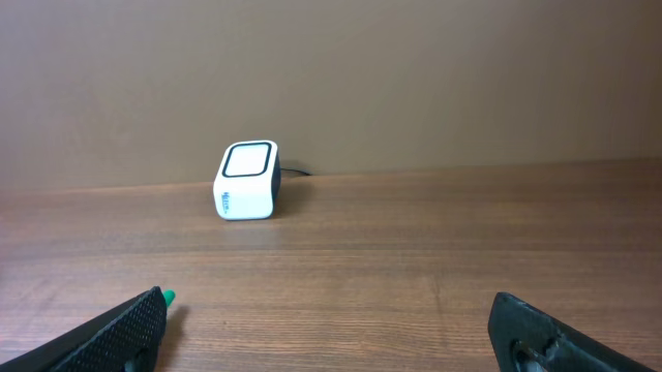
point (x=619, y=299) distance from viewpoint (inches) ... 12.4
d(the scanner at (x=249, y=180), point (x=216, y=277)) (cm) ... 15.6
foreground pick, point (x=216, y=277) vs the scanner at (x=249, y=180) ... point (x=216, y=277)
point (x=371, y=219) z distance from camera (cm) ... 48.4
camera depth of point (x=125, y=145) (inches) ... 25.7
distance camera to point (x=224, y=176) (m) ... 0.516
